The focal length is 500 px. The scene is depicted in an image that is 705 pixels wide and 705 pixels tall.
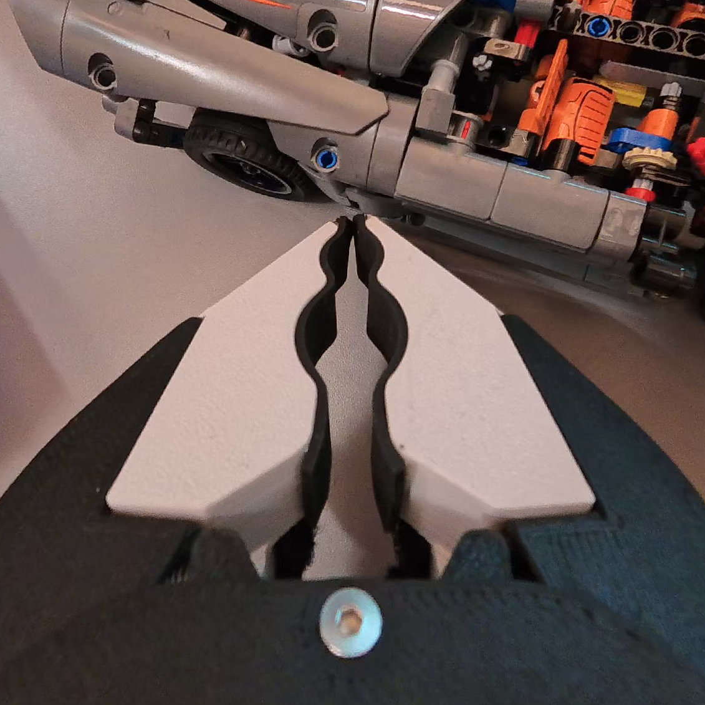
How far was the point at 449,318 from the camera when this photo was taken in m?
0.094

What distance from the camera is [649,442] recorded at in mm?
74

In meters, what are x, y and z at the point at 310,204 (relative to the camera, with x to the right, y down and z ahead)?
(-0.015, -0.055, 0.173)

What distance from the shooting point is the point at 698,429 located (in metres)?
0.152

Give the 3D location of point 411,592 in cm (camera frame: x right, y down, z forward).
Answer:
(0.6, 2.3, 5.6)

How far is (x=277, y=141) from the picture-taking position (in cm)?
12.5

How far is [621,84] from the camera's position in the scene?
0.395ft

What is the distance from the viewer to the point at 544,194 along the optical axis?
11.2 centimetres

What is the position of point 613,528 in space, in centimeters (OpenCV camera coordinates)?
(3.2, 2.0, 6.5)

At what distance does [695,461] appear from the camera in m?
0.153

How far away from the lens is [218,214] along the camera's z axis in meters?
0.181

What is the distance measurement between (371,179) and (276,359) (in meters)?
0.059

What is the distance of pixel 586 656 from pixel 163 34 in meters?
0.141

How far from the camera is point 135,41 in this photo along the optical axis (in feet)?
0.374

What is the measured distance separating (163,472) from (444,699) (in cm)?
4.2
